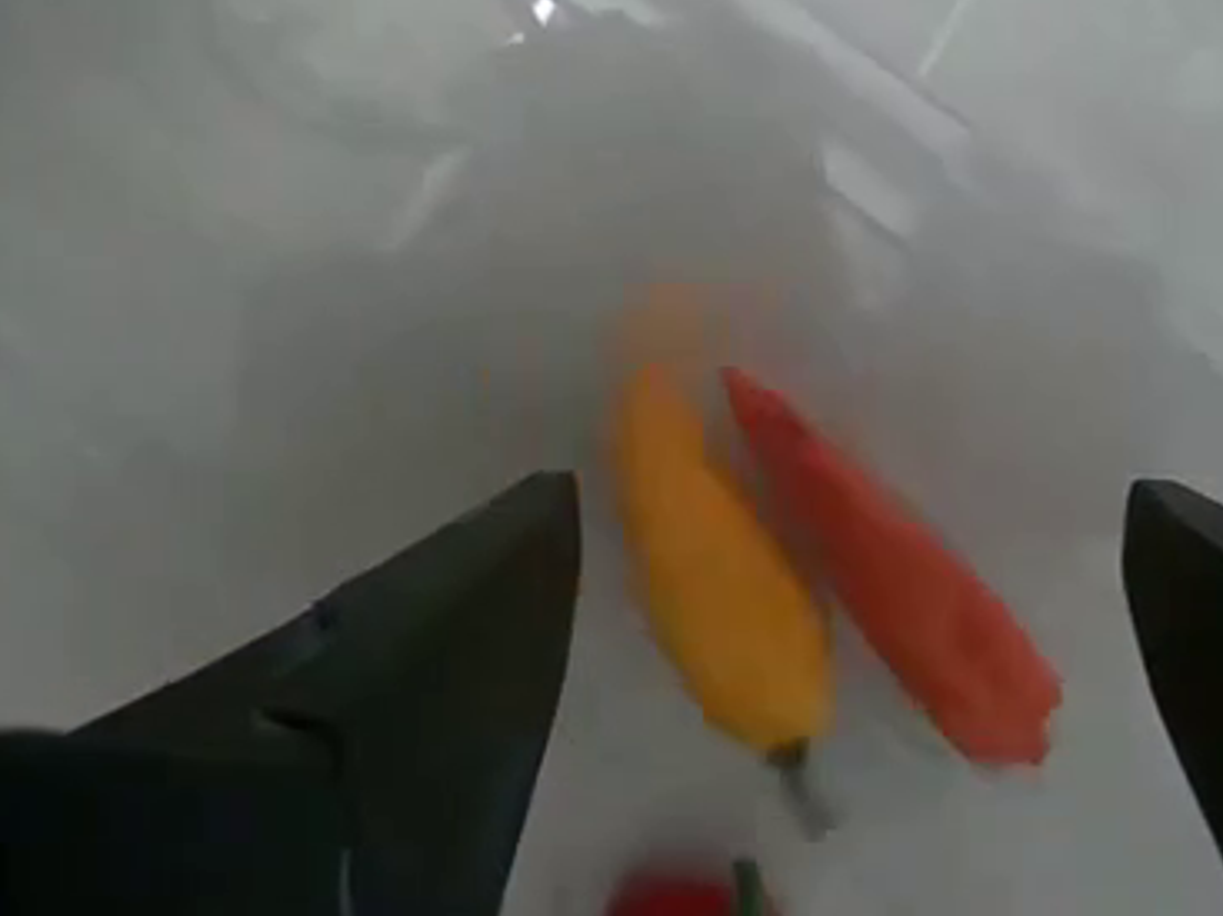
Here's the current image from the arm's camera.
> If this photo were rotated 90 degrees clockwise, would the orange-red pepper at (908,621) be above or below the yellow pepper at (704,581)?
below
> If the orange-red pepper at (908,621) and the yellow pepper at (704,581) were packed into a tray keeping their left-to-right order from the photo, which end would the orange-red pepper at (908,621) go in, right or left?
right
